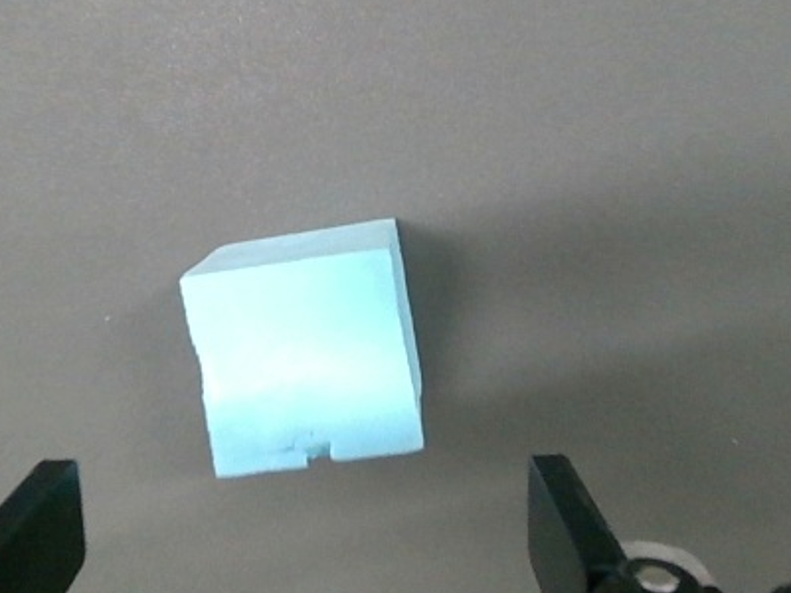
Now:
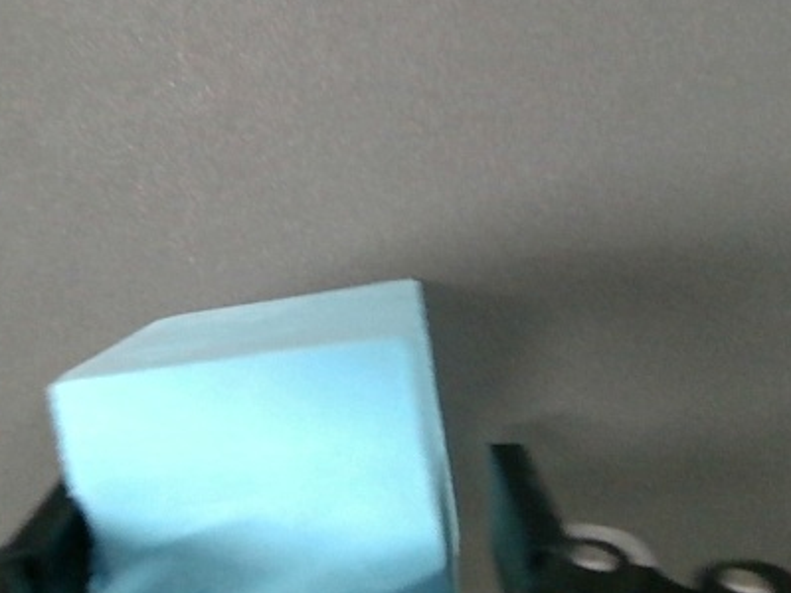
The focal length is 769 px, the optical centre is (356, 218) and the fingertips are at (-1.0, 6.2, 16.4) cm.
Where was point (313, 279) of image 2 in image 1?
[330, 217]
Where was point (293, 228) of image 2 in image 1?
[318, 182]
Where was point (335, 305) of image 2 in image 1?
[344, 234]
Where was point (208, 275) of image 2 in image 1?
[259, 213]
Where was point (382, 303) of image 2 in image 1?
[375, 232]
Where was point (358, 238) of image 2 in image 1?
[362, 190]
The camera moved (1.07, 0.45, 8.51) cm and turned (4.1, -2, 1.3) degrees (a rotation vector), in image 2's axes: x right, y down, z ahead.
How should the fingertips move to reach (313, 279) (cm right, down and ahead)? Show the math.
Match in image 1: (330, 217)
Lens distortion: small
Without the rotation = (330, 217) rotated by (-4.1, 2, -1.3) degrees = (357, 272)
Disparity in x = 357 - 313 = 44 px
Pixels from centre = 357 - 356 = 1 px
Depth = (focal length × move right - pixels from centre × move ahead) / disparity = (769 × 1.07 - 1 × 8.51) / 44 = (822.83 - 8.51) / 44 = 814.32 / 44 = 18.5 cm
Right of the camera = (x - centre x) × depth / focal length = (313 - 356) × 18.5 / 769 = -1.0 cm
Down from the camera = (y - centre y) × depth / focal length = (279 - 218) × 18.5 / 769 = 1.5 cm
From the fingertips = (right, down, depth) - fingertips = (-1.0, 1.5, 18.5) - (-1.0, 6.2, 16.4) = (0.0, -4.7, 2.1) cm
Between the fingers? no
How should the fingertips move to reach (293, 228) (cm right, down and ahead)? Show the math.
Match in image 1: (318, 182)
Lens distortion: small
Without the rotation = (318, 182) rotated by (-4.1, 2, -1.3) degrees = (345, 238)
Disparity in x = 345 - 293 = 52 px
Pixels from centre = 345 - 356 = -11 px
Depth = (focal length × move right - pixels from centre × move ahead) / disparity = (769 × 1.07 - (-11) × 8.51) / 52 = (822.83 - (-93.61)) / 52 = 916.44 / 52 = 17.6 cm
Right of the camera = (x - centre x) × depth / focal length = (293 - 356) × 17.6 / 769 = -1.4 cm
Down from the camera = (y - centre y) × depth / focal length = (228 - 218) × 17.6 / 769 = 0.2 cm
From the fingertips = (right, down, depth) - fingertips = (-1.4, 0.2, 17.6) - (-1.0, 6.2, 16.4) = (-0.4, -6.0, 1.2) cm
Between the fingers? no
